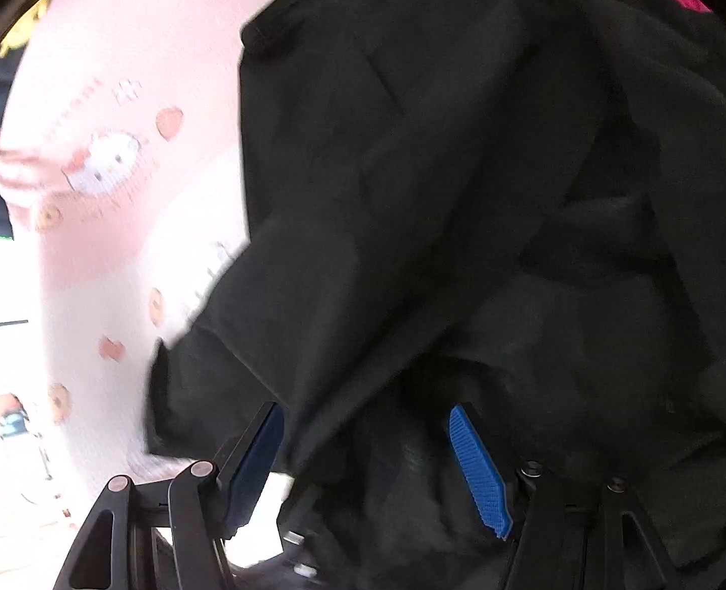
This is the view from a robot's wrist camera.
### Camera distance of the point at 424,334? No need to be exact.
15 centimeters

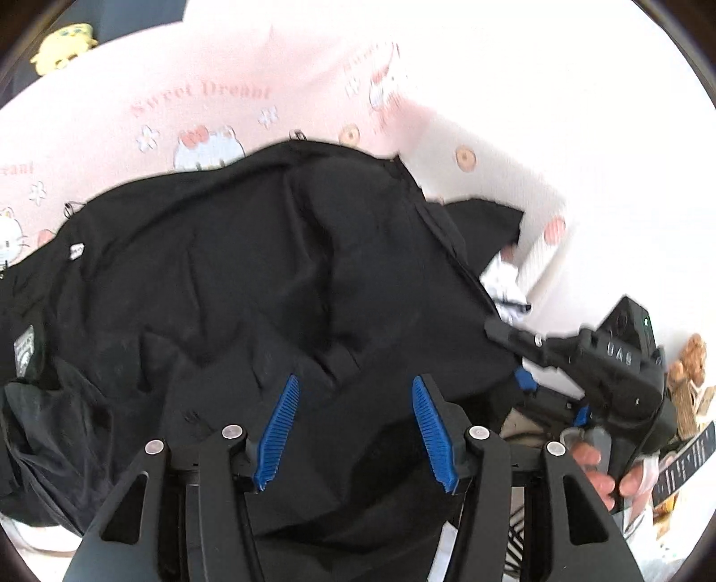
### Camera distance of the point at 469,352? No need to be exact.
23 centimeters

